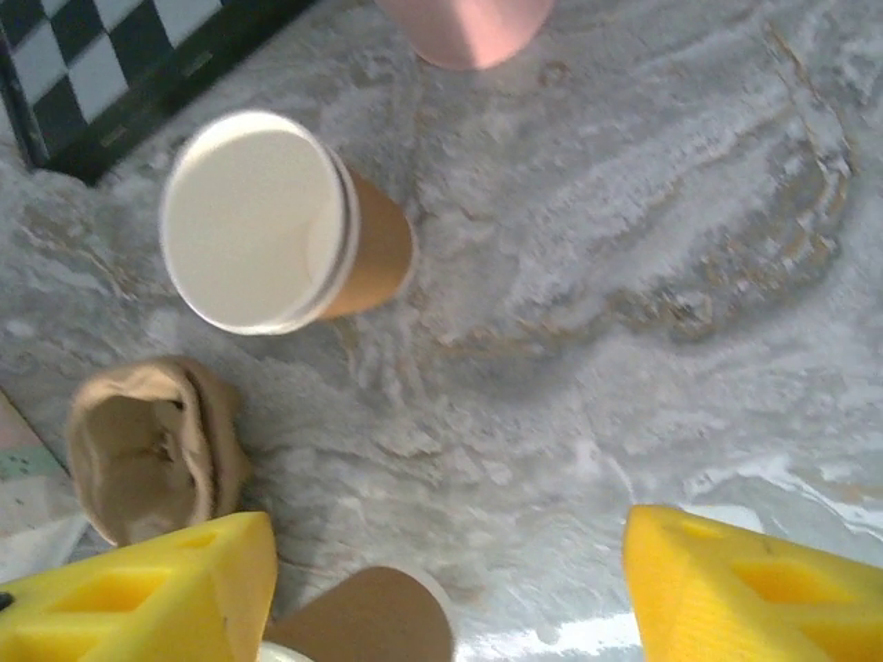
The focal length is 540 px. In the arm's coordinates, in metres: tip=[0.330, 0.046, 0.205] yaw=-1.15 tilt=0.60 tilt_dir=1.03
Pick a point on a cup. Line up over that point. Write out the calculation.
Cup: pixel (280, 240)
Where the gripper would land: (586, 414)
Gap right in the picture: about -0.147 m
Gap up in the picture: about 0.093 m
Picture right, in the arm's axes = (cos(yaw), sin(yaw)) = (cos(-1.15), sin(-1.15)) = (0.408, -0.913)
Picture up, in the arm's axes = (-sin(yaw), cos(yaw)) = (0.913, 0.408)
Move = gap right * picture right + gap up * picture up = -0.147 * (0.408, -0.913) + 0.093 * (0.913, 0.408) = (0.025, 0.172) m
Goal = tip + move = (0.330, 0.046) + (0.025, 0.172) = (0.355, 0.218) m
Distance to move = sqrt(0.025^2 + 0.172^2) = 0.174 m
Lined up to begin with (within 0.02 m)? 0.174 >= 0.02, so no
